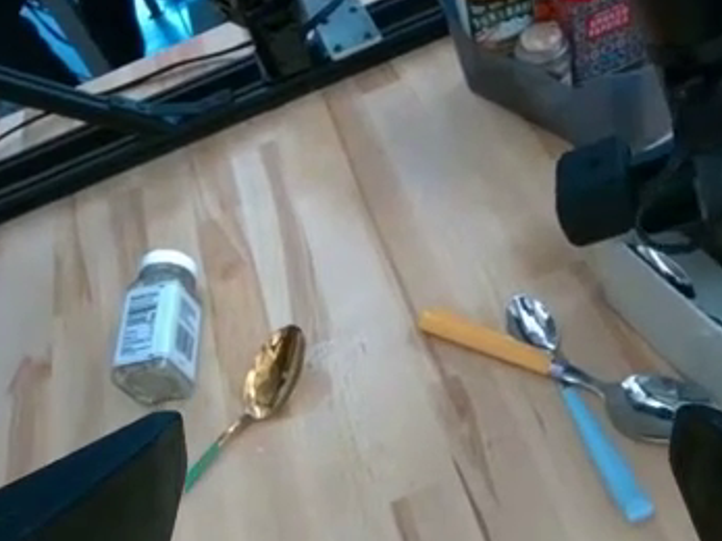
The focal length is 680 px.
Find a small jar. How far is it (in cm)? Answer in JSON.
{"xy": [157, 354], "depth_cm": 44.9}
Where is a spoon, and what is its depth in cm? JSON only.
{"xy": [281, 358], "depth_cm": 44.3}
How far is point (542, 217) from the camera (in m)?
0.484
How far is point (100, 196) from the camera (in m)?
0.638
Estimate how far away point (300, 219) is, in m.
0.547
